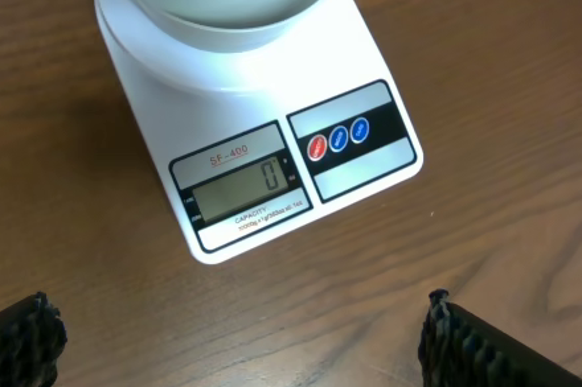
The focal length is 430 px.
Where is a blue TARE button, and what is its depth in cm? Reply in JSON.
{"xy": [361, 123], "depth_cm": 25.6}
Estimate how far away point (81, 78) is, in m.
0.261
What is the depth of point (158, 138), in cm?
23.7
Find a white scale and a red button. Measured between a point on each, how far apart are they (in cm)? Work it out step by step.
White scale: at (275, 126), depth: about 24.7 cm
Red button: at (316, 148), depth: about 25.1 cm
Difference across the image: about 2.7 cm
Depth difference = 25.1 - 24.7 = 0.4 cm
Straight-line distance = sqrt(difference across the image^2 + depth difference^2) = sqrt(2.7^2 + 0.4^2) = 2.7 cm
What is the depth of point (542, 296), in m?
0.267
